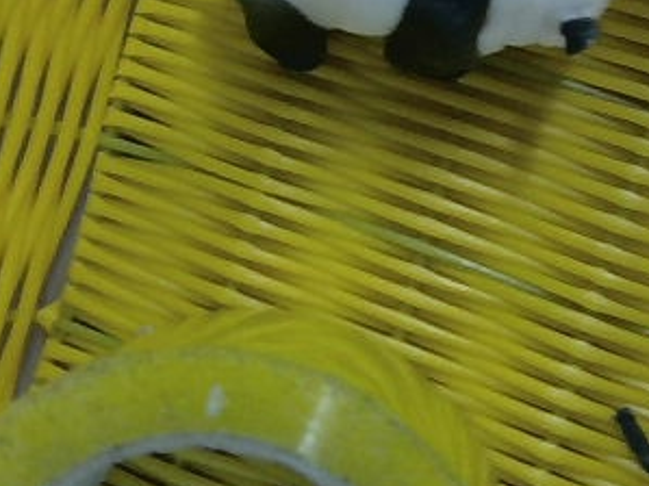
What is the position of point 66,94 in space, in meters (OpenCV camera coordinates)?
(-0.058, -0.034, 0.229)

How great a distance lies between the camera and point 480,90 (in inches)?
8.85

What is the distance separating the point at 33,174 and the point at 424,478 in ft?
0.368

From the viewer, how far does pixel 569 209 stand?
0.224 metres

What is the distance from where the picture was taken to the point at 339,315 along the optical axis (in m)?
0.229

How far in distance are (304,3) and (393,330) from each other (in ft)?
0.252

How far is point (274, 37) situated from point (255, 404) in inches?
3.28

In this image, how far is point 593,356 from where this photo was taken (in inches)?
8.83

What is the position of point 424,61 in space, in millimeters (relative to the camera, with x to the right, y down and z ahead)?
(21, -38, 207)

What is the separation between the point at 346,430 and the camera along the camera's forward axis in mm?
174

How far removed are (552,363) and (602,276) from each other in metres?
0.022

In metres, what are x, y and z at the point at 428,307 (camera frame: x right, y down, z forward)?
(0.024, 0.014, 0.229)

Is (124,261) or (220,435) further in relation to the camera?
(124,261)

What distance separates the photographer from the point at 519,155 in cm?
22.5

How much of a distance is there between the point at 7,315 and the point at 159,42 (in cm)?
7.1

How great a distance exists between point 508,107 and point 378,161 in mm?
32

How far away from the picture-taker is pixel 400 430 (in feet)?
0.581

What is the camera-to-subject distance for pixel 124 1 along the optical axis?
23.3cm

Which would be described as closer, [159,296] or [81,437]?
[81,437]

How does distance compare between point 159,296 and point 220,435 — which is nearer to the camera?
point 220,435

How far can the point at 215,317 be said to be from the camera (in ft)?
0.698
